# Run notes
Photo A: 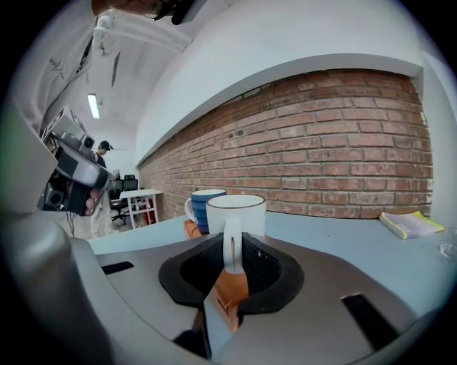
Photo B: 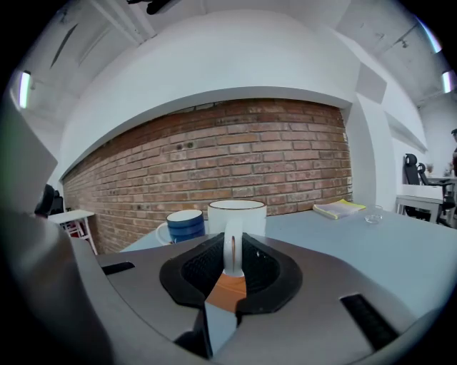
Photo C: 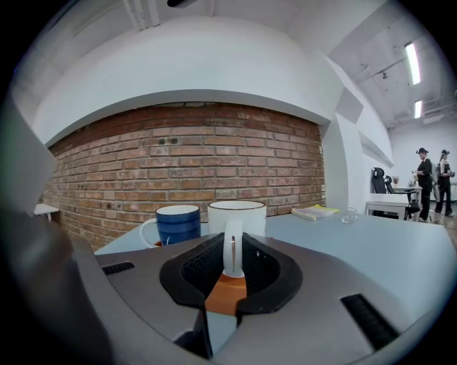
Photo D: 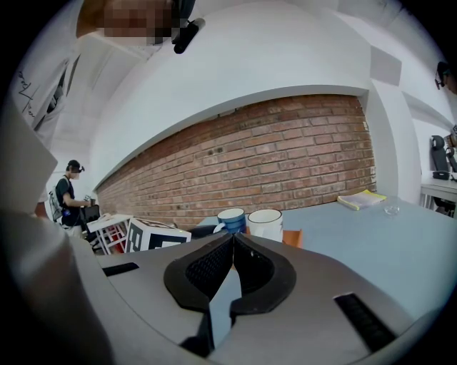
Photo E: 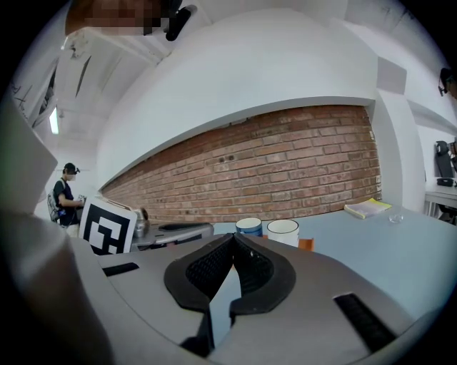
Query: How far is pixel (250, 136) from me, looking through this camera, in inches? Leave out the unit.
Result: 25.9
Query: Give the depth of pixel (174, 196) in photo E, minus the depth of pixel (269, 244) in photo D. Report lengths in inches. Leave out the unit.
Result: 32.1
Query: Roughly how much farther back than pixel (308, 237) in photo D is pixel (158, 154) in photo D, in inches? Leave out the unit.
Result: 20.8
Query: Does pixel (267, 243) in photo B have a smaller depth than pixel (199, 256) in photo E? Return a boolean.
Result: false
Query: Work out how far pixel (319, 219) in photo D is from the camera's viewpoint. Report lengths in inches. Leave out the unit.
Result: 15.9
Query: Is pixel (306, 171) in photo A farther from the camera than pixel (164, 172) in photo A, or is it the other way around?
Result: pixel (164, 172) in photo A
